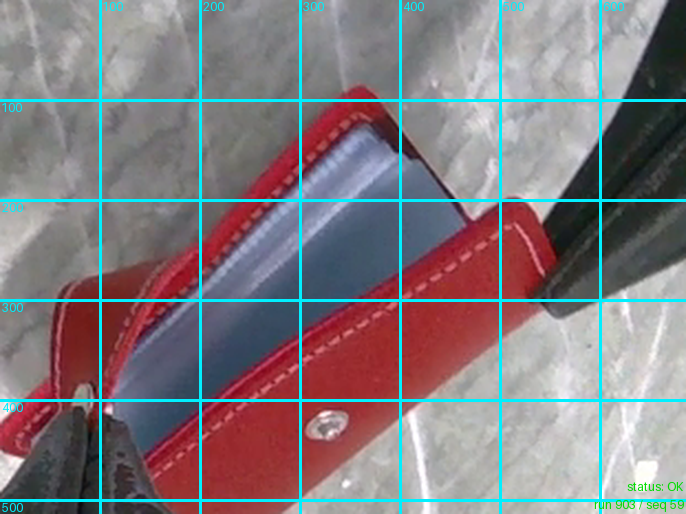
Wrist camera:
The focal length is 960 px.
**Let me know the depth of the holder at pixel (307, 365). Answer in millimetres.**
173 mm

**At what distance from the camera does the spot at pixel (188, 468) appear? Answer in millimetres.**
174 mm

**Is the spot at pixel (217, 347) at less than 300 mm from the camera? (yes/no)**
Yes

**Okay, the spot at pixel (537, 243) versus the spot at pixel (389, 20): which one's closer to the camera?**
The spot at pixel (537, 243)

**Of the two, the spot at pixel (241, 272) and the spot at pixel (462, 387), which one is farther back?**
The spot at pixel (462, 387)

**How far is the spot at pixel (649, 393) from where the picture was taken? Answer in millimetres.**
318 mm

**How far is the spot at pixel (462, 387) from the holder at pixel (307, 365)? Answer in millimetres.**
117 mm

